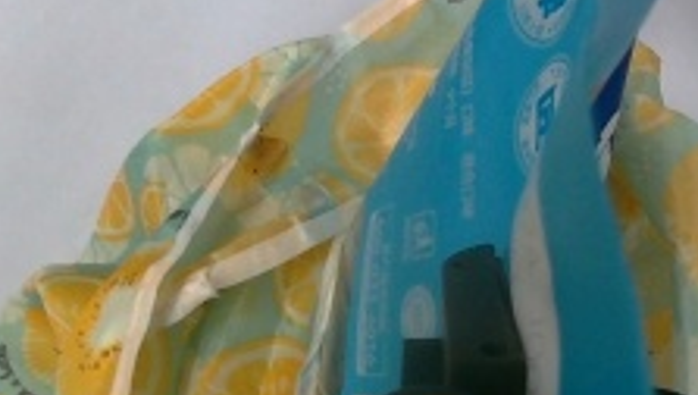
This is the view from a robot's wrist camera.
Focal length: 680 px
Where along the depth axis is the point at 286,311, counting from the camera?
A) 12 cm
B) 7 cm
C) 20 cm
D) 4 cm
C

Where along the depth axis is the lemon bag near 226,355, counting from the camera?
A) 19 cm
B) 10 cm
A

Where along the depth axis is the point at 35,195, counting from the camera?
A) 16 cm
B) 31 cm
B

